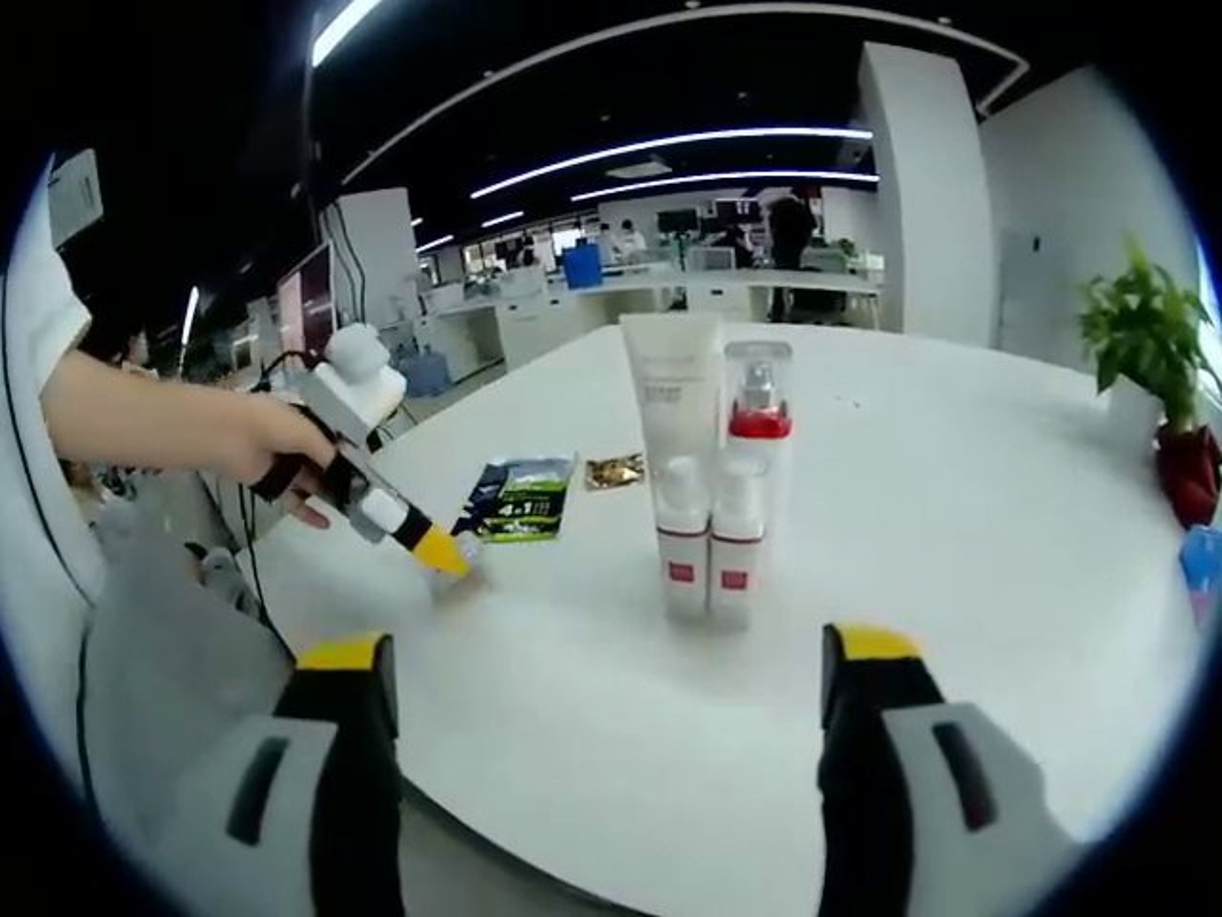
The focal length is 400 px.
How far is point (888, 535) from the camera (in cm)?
27.1
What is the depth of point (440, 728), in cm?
18.8
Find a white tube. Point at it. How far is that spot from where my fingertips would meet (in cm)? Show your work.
Where the fingertips would meet: pixel (641, 619), depth ~ 12.8 cm
White tube: pixel (673, 348), depth ~ 21.6 cm
Forward = object depth - fingertip depth = 21.6 - 12.8 = 8.8 cm
Right of the fingertips ~ 2.5 cm
Down from the fingertips ~ -11.5 cm
Total distance = sqrt(forward**2 + right**2 + down**2) = sqrt(8.8**2 + 2.5**2 + (-11.5)**2) = 14.7 cm
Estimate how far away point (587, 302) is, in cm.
278.9
